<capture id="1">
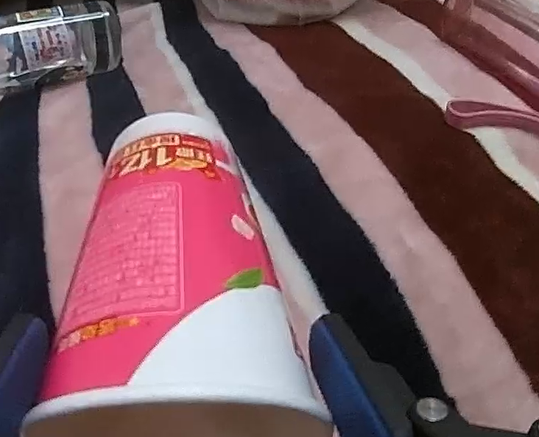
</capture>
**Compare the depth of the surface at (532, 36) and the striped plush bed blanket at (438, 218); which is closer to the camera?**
striped plush bed blanket at (438, 218)

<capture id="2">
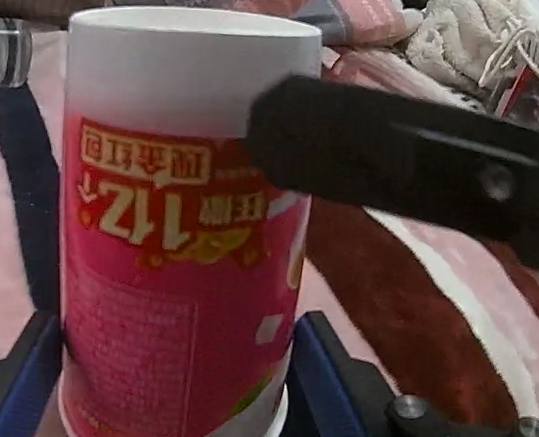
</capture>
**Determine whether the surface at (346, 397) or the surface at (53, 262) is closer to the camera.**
surface at (346, 397)

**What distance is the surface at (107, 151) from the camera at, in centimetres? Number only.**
7.8

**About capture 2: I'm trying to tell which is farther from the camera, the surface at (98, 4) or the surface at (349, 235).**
surface at (98, 4)

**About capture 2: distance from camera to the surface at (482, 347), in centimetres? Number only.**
23.3

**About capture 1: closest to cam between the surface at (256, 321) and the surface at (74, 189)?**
surface at (256, 321)

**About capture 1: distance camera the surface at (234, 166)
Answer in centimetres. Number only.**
16.6

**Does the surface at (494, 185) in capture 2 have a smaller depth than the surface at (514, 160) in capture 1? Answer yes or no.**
yes

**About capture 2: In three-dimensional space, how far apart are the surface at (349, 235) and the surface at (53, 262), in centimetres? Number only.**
16.4

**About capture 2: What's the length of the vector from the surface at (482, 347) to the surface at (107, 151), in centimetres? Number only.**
23.6

